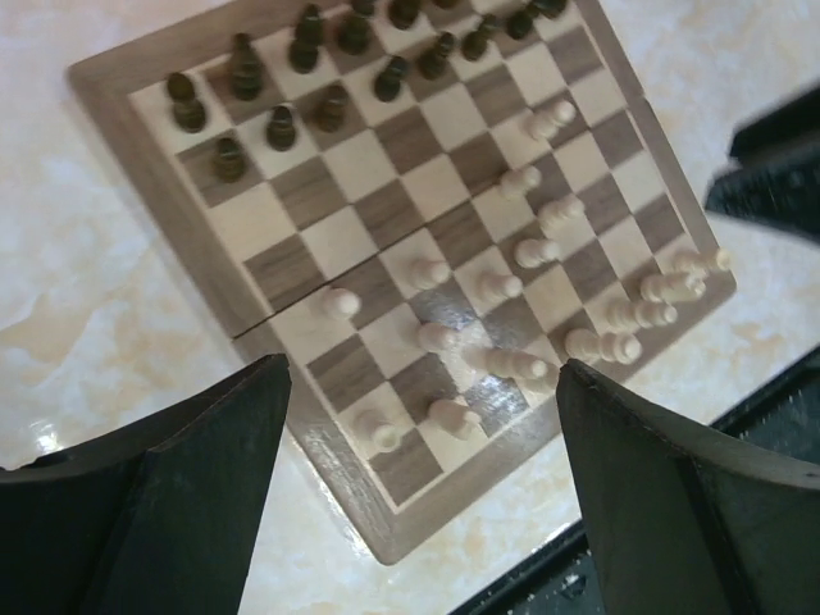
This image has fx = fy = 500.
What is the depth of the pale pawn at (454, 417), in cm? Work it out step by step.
True span ≈ 2.7 cm
Endpoints: (433, 403), (474, 431)
Span in the image = √((474 − 433)² + (431 − 403)²) = 50 px
Depth = focal length × true span / span in the image = 500 × 2.7 / 50 = 27.0 cm
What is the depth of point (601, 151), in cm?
30.3
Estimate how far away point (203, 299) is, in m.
0.237
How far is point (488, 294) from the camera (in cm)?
26.8
